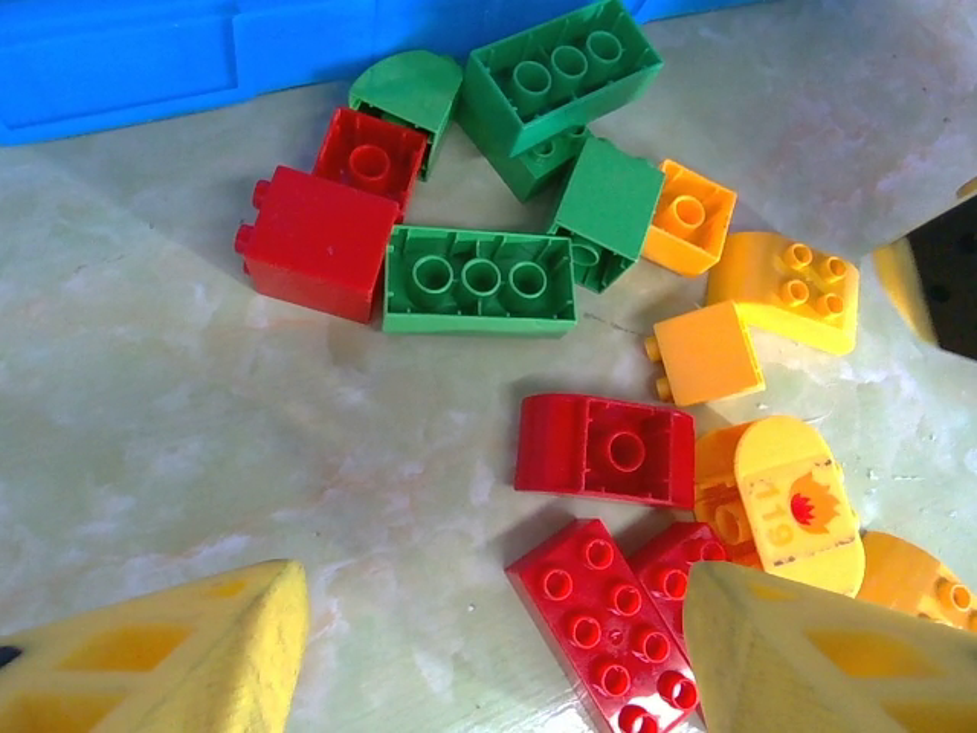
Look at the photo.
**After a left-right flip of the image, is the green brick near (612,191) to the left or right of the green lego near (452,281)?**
Left

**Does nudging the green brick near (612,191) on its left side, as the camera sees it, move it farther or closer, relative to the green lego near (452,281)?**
Farther

